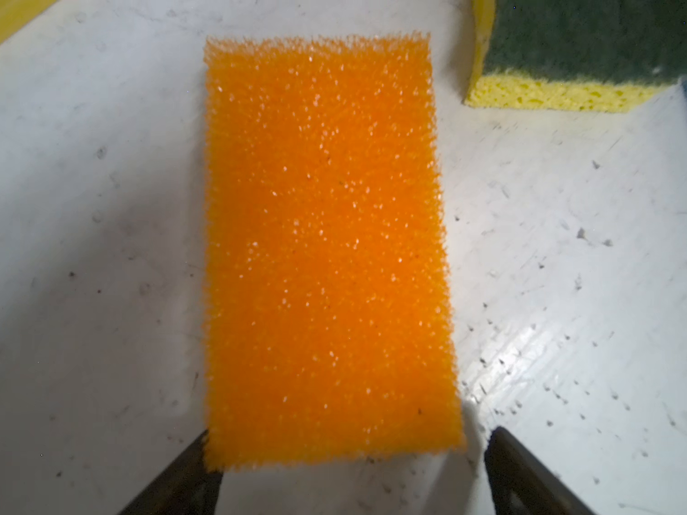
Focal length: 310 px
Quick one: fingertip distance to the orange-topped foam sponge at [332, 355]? 28 millimetres
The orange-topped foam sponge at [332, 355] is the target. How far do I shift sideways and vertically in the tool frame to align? left: 6 millimetres, up: 27 millimetres
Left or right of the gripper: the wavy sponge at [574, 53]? right
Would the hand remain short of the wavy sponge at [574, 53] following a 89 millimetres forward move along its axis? no
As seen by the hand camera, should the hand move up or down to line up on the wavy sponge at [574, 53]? up
